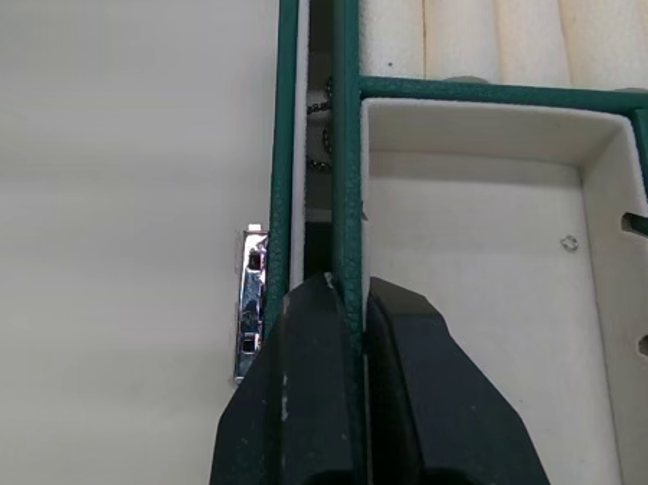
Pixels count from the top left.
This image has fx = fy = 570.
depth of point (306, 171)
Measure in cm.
12.1
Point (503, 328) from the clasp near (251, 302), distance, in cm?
5.2
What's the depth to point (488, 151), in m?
0.124
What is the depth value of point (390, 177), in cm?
12.3
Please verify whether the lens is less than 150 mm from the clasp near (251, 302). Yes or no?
Yes
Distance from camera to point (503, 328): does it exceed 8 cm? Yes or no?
Yes
